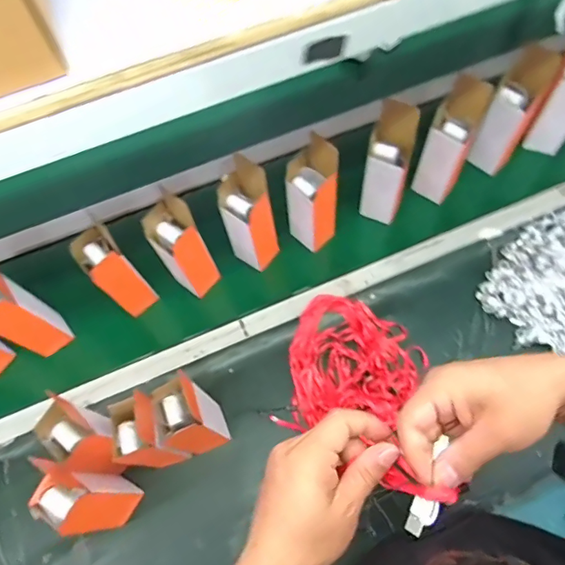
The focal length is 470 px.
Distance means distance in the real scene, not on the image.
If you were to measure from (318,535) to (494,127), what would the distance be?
2.602ft

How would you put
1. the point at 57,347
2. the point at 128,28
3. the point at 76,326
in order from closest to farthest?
1. the point at 128,28
2. the point at 57,347
3. the point at 76,326

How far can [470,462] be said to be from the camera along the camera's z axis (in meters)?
0.313

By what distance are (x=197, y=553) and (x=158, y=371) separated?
0.295 meters

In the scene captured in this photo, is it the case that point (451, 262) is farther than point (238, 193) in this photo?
Yes

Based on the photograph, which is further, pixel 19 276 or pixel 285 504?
pixel 19 276

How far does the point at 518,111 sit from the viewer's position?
798 mm

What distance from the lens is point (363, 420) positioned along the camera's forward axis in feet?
1.131

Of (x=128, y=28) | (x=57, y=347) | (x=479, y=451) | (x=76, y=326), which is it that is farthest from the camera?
(x=76, y=326)

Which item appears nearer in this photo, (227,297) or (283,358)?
(283,358)

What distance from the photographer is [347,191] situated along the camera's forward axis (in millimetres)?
901

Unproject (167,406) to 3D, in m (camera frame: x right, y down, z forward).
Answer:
(-0.153, 0.166, 0.631)

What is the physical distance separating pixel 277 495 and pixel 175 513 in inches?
19.56

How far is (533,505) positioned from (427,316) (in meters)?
0.331

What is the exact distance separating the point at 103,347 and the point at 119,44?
0.715 m

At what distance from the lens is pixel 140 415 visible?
0.565 metres

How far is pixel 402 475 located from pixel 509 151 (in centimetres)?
78.8

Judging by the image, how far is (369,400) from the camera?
74.5 centimetres

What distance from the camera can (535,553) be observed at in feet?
1.165

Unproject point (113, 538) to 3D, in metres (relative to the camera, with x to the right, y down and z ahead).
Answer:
(-0.259, 0.396, 0.728)

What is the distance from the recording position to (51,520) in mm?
579

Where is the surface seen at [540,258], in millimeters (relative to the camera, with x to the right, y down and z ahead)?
(456, -41, 817)

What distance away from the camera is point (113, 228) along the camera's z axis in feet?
2.927
